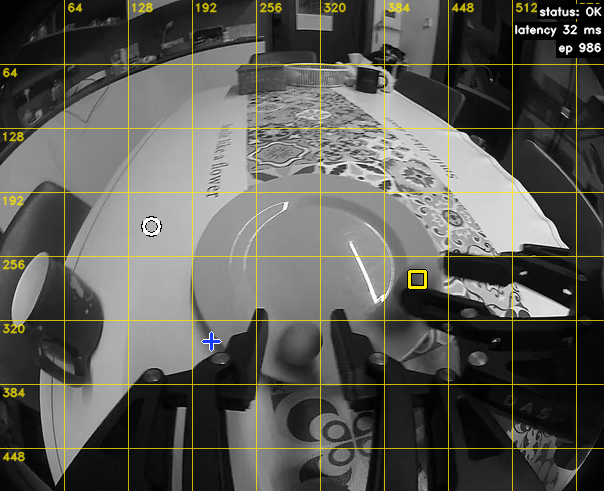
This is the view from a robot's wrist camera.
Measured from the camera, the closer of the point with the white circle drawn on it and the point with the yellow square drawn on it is the point with the yellow square drawn on it.
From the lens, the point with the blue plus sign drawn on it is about 16.8 cm away.
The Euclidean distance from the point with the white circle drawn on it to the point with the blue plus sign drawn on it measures 17.7 cm.
